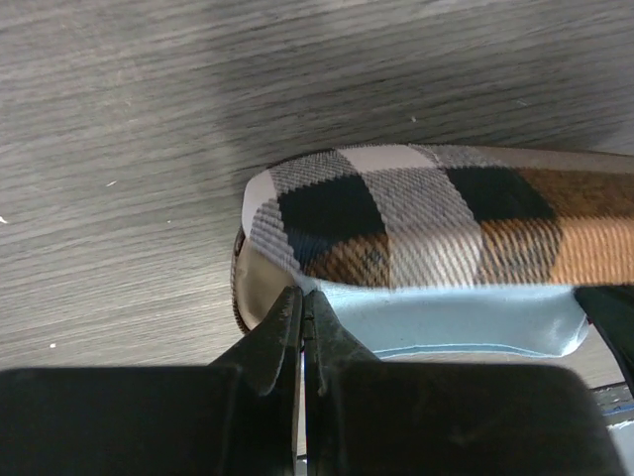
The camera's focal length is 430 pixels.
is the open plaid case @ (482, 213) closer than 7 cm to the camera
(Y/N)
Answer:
N.
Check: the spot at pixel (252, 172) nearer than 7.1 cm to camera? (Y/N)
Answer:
N.
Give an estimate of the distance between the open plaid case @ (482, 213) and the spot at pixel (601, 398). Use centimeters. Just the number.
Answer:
38.0
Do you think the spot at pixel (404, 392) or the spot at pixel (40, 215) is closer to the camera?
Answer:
spot at pixel (404, 392)
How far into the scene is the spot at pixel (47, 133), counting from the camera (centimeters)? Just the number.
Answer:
11.1
